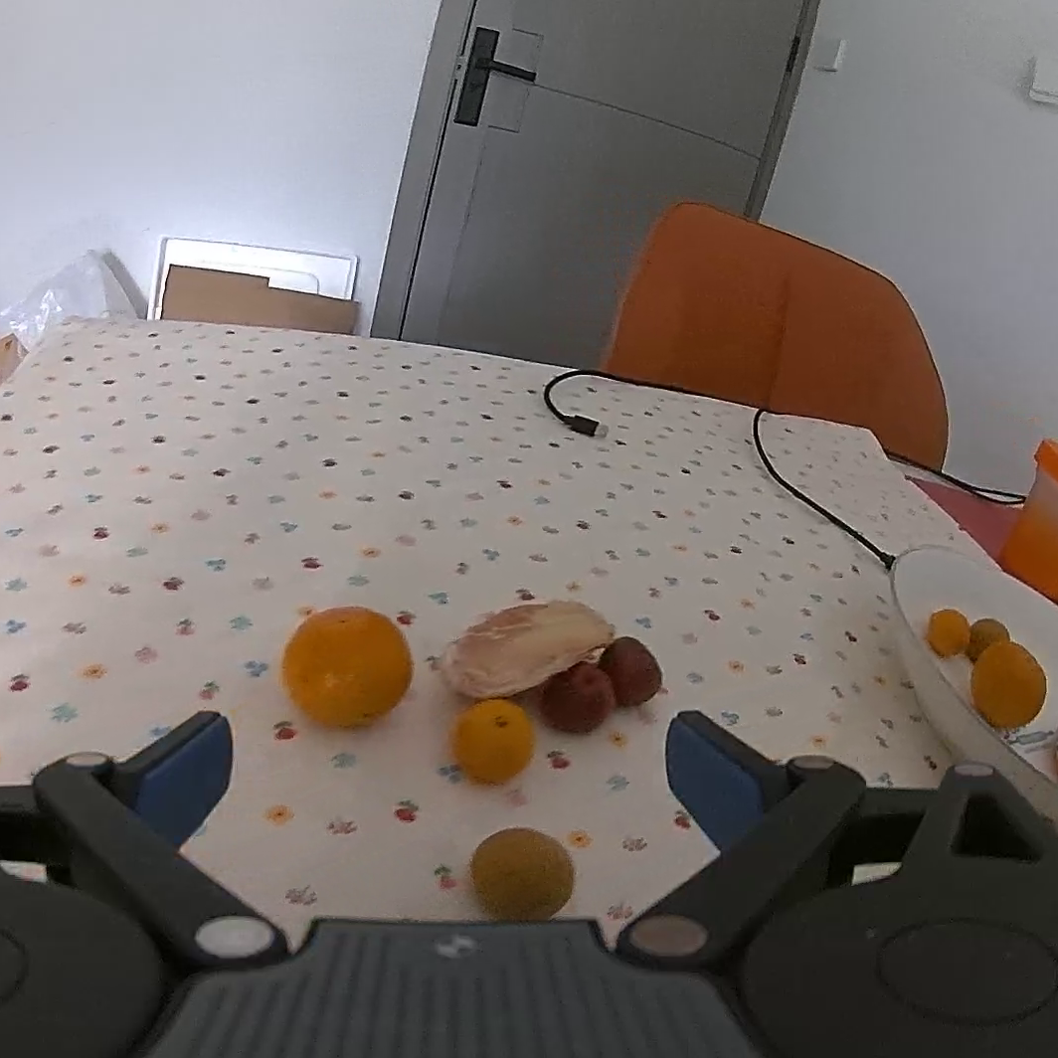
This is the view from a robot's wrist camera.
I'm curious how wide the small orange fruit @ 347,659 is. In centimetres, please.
approx. 4.0 centimetres
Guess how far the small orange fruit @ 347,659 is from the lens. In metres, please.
approx. 0.213 metres
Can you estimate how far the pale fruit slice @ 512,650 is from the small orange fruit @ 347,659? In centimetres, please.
approx. 5.7 centimetres
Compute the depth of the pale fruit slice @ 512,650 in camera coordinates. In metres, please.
approx. 0.240 metres
